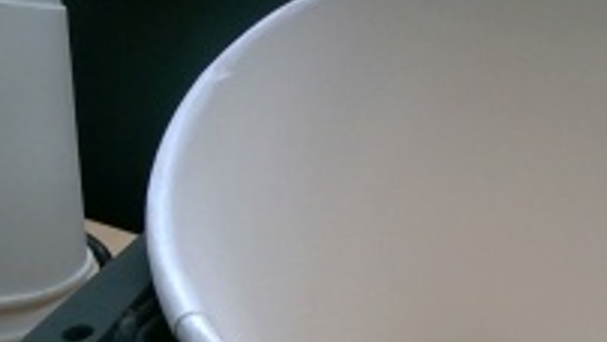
- Distance of the point at [359, 241] from camera < 200 mm?
- yes
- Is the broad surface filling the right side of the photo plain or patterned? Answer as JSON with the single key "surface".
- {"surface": "plain"}
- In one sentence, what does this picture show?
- It is a close view of what looks like the rim and inside of a white paper cup, with another whitish, cup-like object at the left and dark objects behind and below.
- How much distance separates the camera from the point at [205, 205]?
- roughly 85 mm
- Compute the depth of the cup near [515, 235] in camera coordinates.
- roughly 110 mm
- How much distance separates the camera from the point at [323, 112]?
- roughly 100 mm
